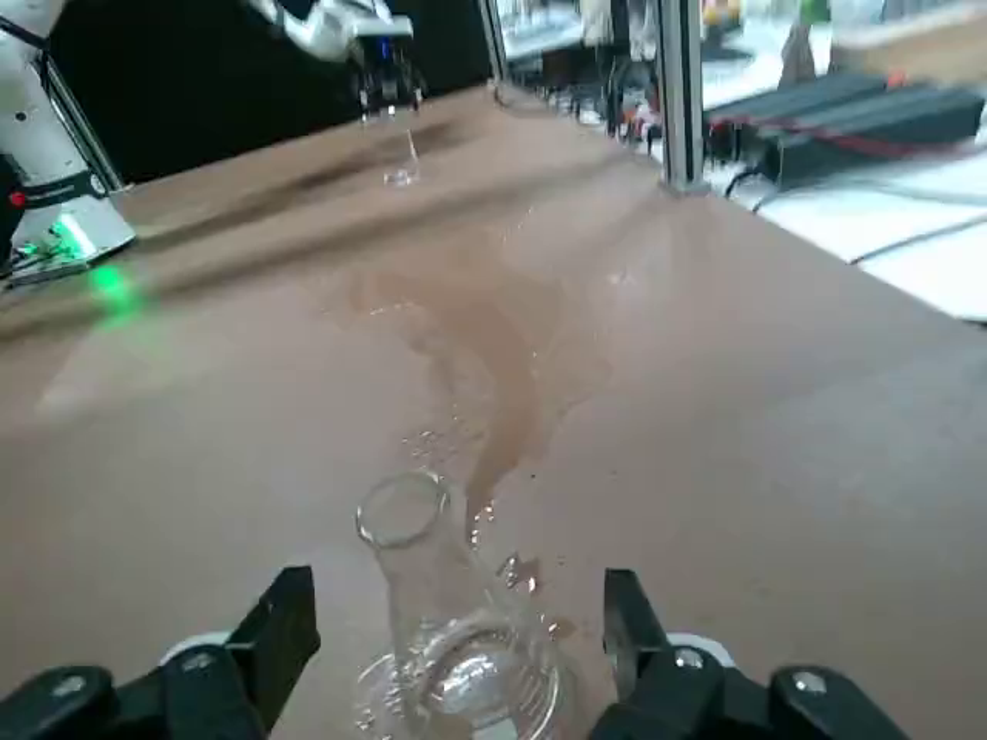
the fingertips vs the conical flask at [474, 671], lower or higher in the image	higher
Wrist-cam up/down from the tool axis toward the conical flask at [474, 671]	down
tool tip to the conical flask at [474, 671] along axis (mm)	145
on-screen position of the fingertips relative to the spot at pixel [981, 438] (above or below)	below
